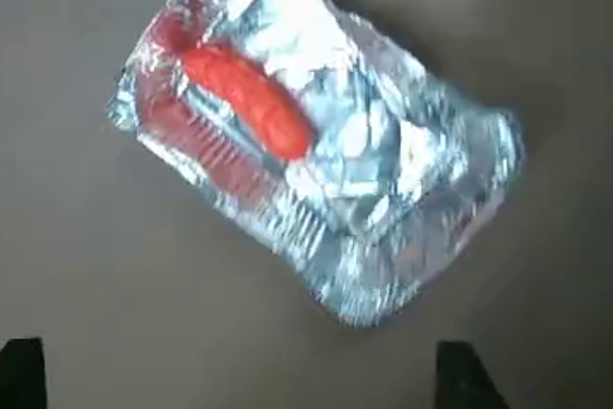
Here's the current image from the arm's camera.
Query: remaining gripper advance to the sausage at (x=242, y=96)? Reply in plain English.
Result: Projected onto the approach axis, the distance from the fingertips to the sausage at (x=242, y=96) comes to 27.7 centimetres.
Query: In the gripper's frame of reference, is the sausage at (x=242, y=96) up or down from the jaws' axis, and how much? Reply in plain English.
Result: The gripper's vertical error to the sausage at (x=242, y=96), expressed in its own frame, is 4.1 centimetres up.
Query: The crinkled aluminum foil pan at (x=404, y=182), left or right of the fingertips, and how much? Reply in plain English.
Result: The left-right offset of the crinkled aluminum foil pan at (x=404, y=182) with respect to the end effector is 8.3 centimetres right.
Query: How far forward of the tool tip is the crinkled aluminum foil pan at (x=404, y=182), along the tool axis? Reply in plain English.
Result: Only counting the approach direction, the crinkled aluminum foil pan at (x=404, y=182) is forward of the fingertip plane by 26.8 centimetres.
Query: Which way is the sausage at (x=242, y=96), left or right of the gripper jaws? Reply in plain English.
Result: To grasp the sausage at (x=242, y=96), the jaws have to slide left.
